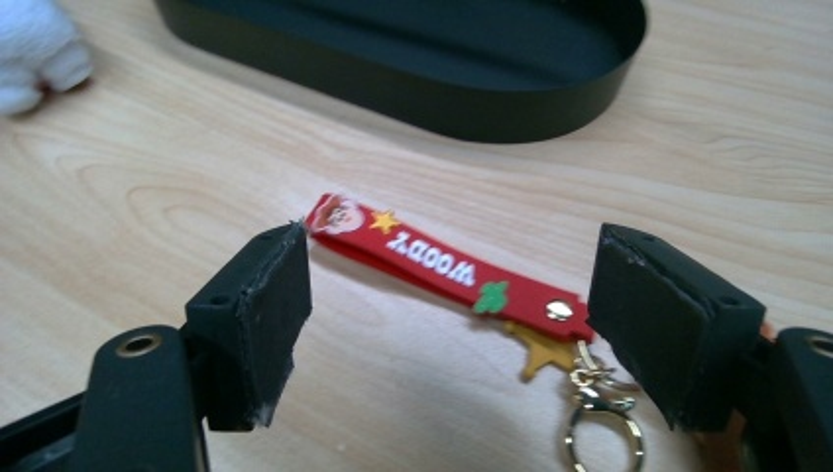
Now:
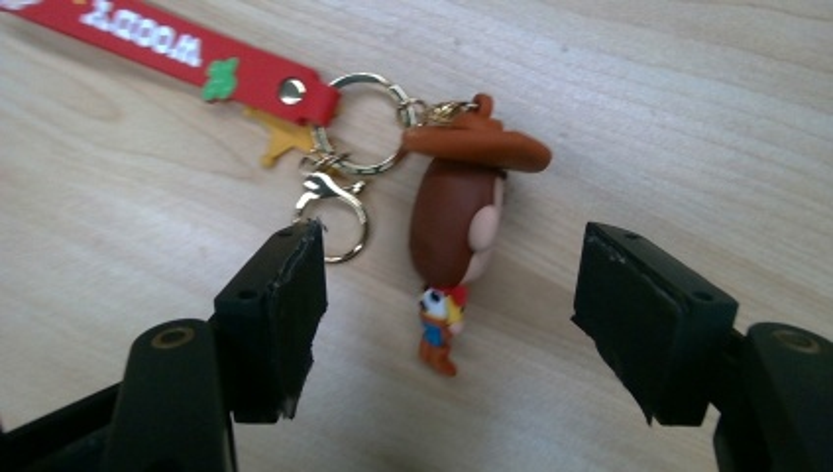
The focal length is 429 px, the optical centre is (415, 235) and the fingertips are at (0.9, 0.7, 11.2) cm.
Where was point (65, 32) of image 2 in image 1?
[372, 253]
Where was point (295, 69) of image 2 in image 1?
[560, 294]
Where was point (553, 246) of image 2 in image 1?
out of view
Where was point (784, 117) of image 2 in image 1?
out of view
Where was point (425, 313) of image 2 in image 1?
out of view
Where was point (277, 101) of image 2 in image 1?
[545, 317]
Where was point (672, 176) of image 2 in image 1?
out of view
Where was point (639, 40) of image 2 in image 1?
out of view
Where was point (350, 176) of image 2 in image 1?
[618, 391]
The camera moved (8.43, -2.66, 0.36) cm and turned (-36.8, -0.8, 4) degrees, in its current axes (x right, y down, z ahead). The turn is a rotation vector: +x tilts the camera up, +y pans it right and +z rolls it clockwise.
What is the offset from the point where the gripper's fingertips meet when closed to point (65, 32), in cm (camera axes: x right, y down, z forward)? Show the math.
In image 1: (372, 253)
Lens distortion: small
With the camera's turn undone = (372, 253) rotated by (36.8, 0.8, -4) degrees = (360, -54)
Shift in x = 360 - 65 = 295 px
Pixels from centre = 360 - 415 = -55 px
Depth = (focal length * move right - pixels from centre * move ahead) / shift = (429 * 8.43 - (-55) * 0.36) / 295 = (3616.47 - (-19.8)) / 295 = 3636.27 / 295 = 12.3 cm
Right of the camera = (x - centre x) * depth / focal length = (65 - 415) * 12.3 / 429 = -10.0 cm
Down from the camera = (y - centre y) * depth / focal length = (32 - 235) * 12.3 / 429 = -5.8 cm
Offset = (right, down, depth) - fingertips = (-10.0, -5.8, 12.3) - (0.9, 0.7, 11.2) = (-10.9, -6.5, 1.1) cm
Would the fingertips close on that exact spot? no
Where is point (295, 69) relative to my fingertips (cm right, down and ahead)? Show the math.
In image 1: (560, 294)
Lens distortion: small
With the camera's turn undone = (560, 294) rotated by (36.8, 0.8, -4) degrees = (581, -16)
Shift in x = 581 - 295 = 286 px
Pixels from centre = 581 - 415 = 166 px
Depth = (focal length * move right - pixels from centre * move ahead) / shift = (429 * 8.43 - 166 * 0.36) / 286 = (3616.47 - 59.76) / 286 = 3556.71 / 286 = 12.4 cm
Right of the camera = (x - centre x) * depth / focal length = (295 - 415) * 12.4 / 429 = -3.5 cm
Down from the camera = (y - centre y) * depth / focal length = (69 - 235) * 12.4 / 429 = -4.8 cm
Offset = (right, down, depth) - fingertips = (-3.5, -4.8, 12.4) - (0.9, 0.7, 11.2) = (-4.4, -5.5, 1.2) cm
Would the fingertips close on that exact spot? no
